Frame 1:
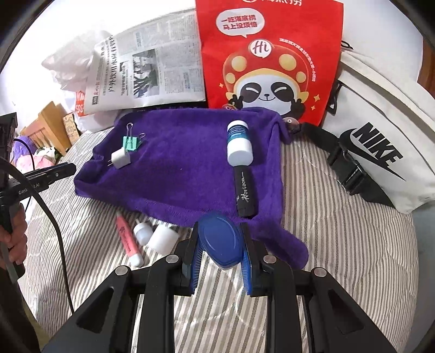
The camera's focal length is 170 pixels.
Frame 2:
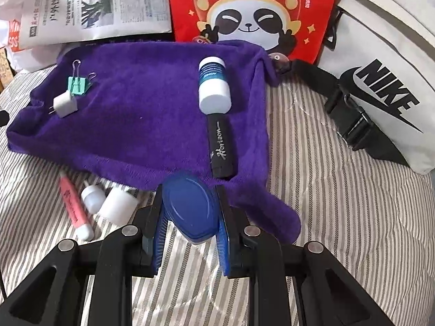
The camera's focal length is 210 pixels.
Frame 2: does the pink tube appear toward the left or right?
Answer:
Left.
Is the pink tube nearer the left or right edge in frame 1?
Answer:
Left.
